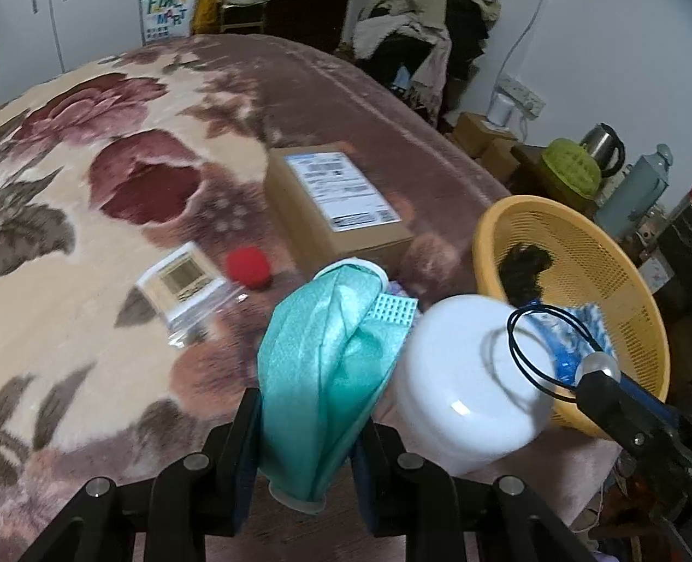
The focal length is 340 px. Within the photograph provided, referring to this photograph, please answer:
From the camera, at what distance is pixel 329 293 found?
0.101 metres

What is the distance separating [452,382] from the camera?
15.8 cm

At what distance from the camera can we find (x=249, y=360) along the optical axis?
275mm

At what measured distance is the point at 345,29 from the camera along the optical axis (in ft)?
6.631

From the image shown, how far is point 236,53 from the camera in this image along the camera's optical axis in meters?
0.682

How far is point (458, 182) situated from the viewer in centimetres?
47.7

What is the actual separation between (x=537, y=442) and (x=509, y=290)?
161 mm

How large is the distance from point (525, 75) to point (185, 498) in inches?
70.41

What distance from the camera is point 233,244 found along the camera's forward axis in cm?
35.4

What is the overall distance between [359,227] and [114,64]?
0.957 metres

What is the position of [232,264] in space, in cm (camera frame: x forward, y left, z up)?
(30.9, 10.7, 1.7)

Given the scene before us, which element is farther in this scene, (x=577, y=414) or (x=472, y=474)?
(x=472, y=474)

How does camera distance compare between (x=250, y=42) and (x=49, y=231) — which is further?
(x=250, y=42)

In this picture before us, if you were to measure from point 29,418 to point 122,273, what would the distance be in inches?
7.28

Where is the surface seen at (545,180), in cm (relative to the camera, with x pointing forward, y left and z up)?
(89.5, -63.2, 32.6)

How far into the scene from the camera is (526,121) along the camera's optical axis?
1.318 metres

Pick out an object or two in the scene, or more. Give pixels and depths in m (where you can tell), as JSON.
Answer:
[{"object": "yellow mesh basket", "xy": [599, 257]}, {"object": "bed cover", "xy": [10, 257]}, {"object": "label", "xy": [184, 290], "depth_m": 0.286}, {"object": "hair tie", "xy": [597, 369]}, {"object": "crumpled teal face mask", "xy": [326, 360], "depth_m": 0.089}, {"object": "red pompom", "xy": [248, 268], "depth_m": 0.305}]
